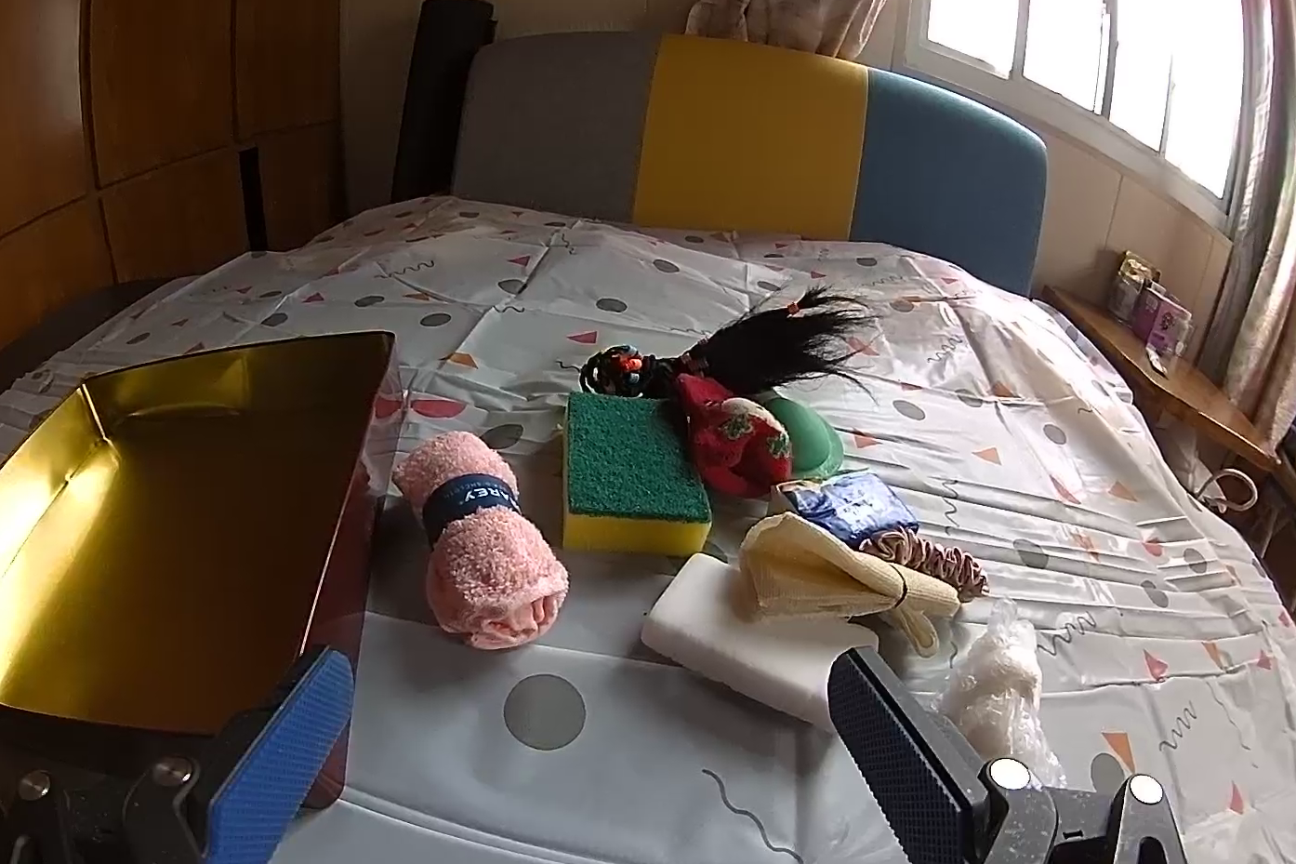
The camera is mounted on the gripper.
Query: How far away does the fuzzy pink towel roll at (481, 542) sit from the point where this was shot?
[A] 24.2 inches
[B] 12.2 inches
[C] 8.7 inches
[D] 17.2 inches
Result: C
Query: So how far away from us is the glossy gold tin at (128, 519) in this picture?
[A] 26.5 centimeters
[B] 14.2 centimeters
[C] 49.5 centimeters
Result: A
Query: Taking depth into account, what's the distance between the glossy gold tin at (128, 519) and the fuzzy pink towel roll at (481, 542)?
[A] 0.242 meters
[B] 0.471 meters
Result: A
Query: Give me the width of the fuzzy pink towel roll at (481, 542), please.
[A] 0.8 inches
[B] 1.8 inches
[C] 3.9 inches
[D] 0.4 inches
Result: B
